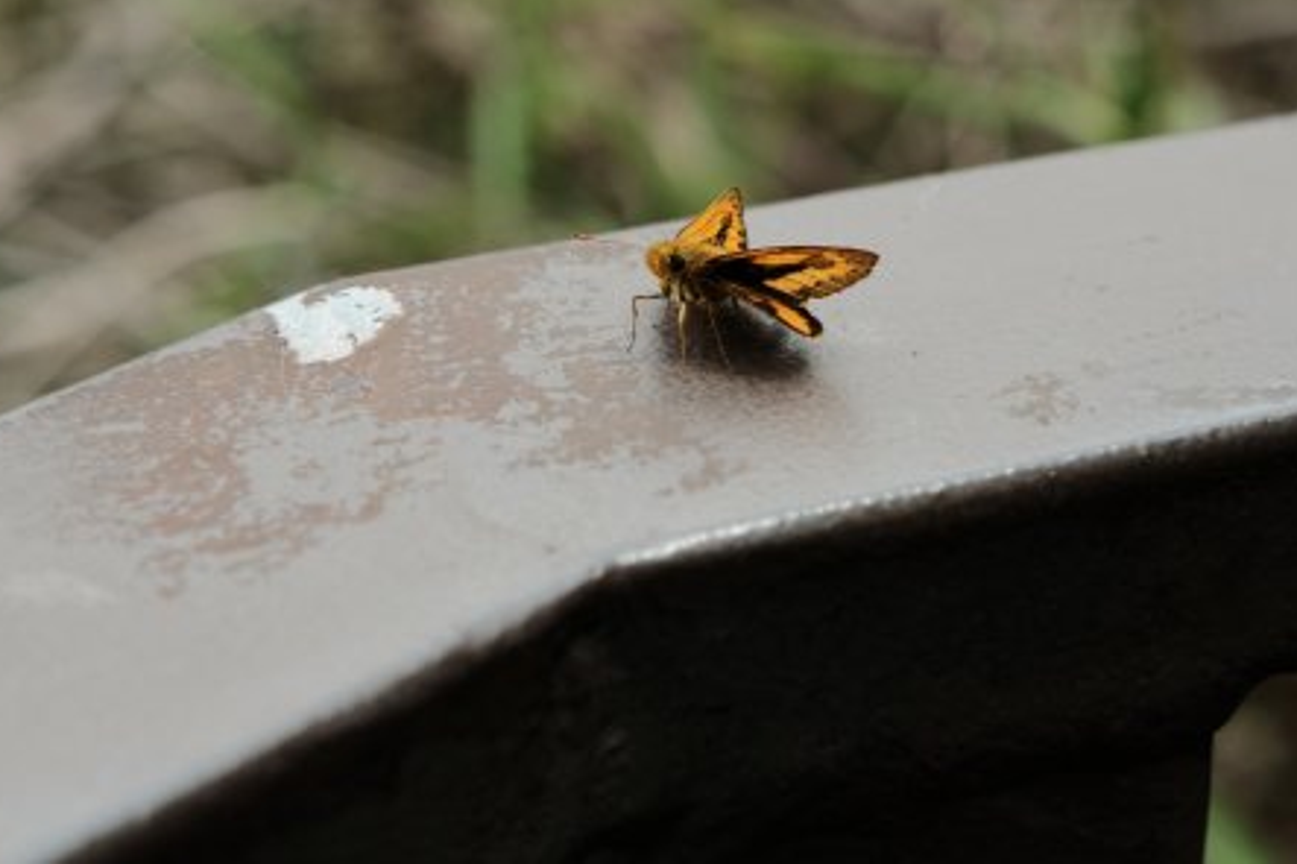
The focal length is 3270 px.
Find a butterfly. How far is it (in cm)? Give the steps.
Pixel: (745, 273)
Opposite edges: (645, 265), (868, 273)
Size in the image = sqrt((868 - 645)**2 + (273 - 265)**2) = 223 px
Physical size ~ 1.5 cm
Depth = focal length * physical size / size in the image = 3270 * 1.5 / 223 = 22.0 cm
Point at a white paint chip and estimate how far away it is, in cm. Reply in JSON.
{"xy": [332, 320], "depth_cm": 21.5}
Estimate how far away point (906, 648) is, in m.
0.19
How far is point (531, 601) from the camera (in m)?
0.18
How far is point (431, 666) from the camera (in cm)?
17.7
